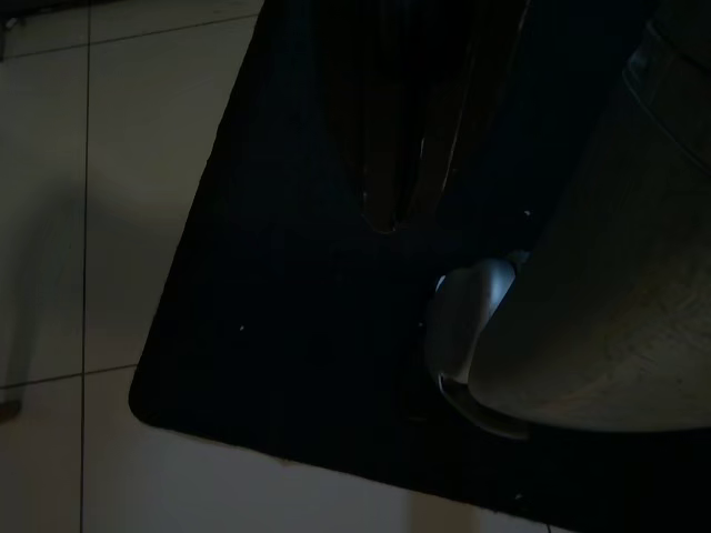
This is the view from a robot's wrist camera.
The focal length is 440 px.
**Distance of pixel [270, 78] relative to pixel [80, 39], in centimetres?**
About 42.3 cm, straight-line.

**Distance of pixel [87, 516] relative to pixel [138, 28], in centimetres?**
About 90.7 cm, straight-line.

**Distance of pixel [219, 409] relative to pixel [176, 242], in centimetres?**
About 29.6 cm, straight-line.

